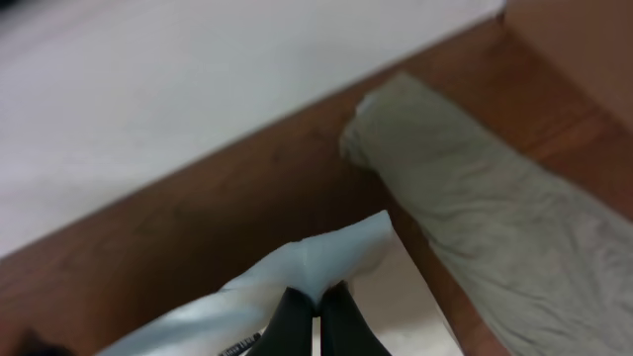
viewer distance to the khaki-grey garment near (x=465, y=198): 50.6cm
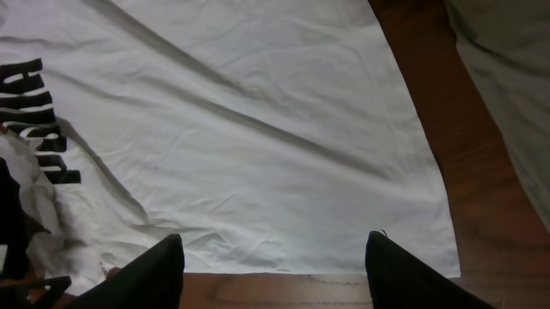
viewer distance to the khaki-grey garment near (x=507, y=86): 22.0cm
